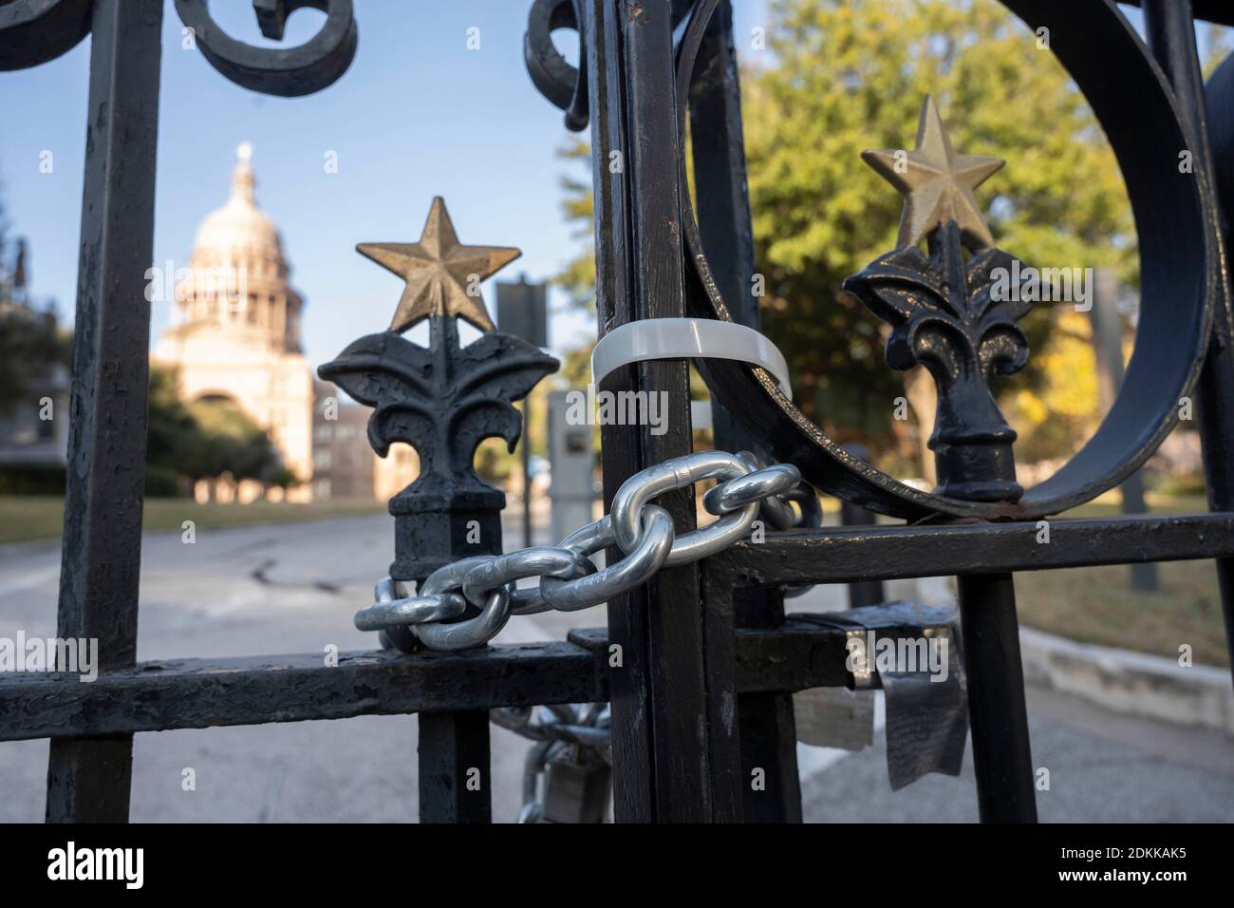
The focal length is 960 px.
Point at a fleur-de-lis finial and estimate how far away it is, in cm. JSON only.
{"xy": [951, 309], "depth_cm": 57.8}
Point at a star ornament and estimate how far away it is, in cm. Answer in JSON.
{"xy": [439, 272], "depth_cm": 61.4}
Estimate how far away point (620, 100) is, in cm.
53.9
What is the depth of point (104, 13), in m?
0.556
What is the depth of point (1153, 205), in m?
0.623
